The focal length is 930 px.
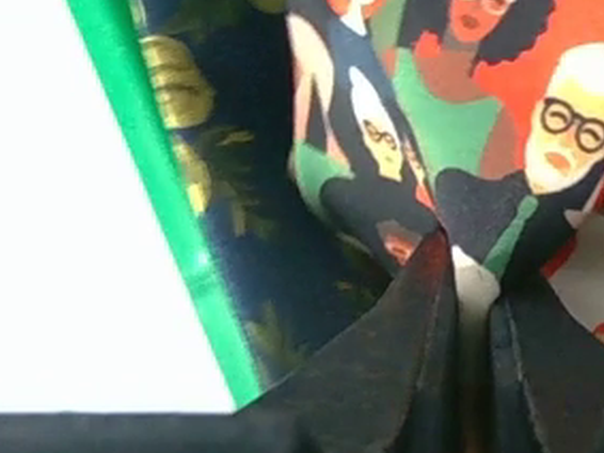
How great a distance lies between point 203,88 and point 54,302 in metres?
0.160

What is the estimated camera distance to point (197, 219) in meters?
0.158

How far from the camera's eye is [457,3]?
109 mm

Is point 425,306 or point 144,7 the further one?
point 144,7

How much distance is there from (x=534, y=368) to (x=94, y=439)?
0.198ft

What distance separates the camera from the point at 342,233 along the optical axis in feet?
0.516

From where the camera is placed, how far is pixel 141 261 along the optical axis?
0.273 metres

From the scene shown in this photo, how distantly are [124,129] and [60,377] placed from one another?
15.7 cm

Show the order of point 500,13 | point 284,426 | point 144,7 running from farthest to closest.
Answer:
1. point 144,7
2. point 500,13
3. point 284,426

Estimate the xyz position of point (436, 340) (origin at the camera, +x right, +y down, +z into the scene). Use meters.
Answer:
(0.015, 0.012, 0.101)

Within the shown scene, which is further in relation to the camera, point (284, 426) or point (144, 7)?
point (144, 7)

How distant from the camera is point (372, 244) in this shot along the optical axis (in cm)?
14.8

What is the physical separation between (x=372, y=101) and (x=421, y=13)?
1.7 centimetres

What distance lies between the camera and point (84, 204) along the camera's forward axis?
0.282m

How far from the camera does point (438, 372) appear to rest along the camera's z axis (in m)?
0.100

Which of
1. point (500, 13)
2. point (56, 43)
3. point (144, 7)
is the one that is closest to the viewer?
point (500, 13)

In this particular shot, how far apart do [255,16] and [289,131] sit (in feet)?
0.068

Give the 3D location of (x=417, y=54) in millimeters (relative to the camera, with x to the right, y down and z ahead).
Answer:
(14, -21, 114)

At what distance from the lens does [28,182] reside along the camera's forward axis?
29.5cm

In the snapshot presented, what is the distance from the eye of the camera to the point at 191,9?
0.518 ft

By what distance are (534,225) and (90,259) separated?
19.8 centimetres

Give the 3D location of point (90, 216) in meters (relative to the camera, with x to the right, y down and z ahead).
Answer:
(-0.058, -0.003, 0.282)

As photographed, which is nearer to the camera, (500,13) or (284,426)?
(284,426)
